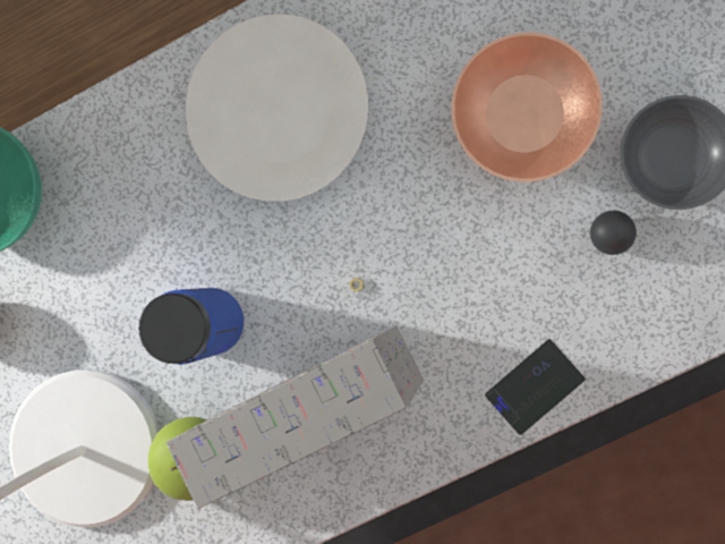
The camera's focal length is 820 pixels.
Between the jar at (x=190, y=324) and the spot at (x=271, y=17), the distance is 31.9 cm.
The spot at (x=33, y=266) appears at a camera distance of 88.0 cm.
As for the box at (x=297, y=417) and the spot at (x=271, y=17), the farther away is the spot at (x=271, y=17).
The camera depth at the spot at (x=190, y=90) is 83.7 cm.
Comparing how far the jar at (x=190, y=324) and the spot at (x=94, y=391) are from the camera, the nearer is the jar at (x=190, y=324).
Relative to the camera, the spot at (x=246, y=43) sits at a depth of 83.1 cm.
The distance from the camera to the spot at (x=542, y=53) is 77.7 cm.
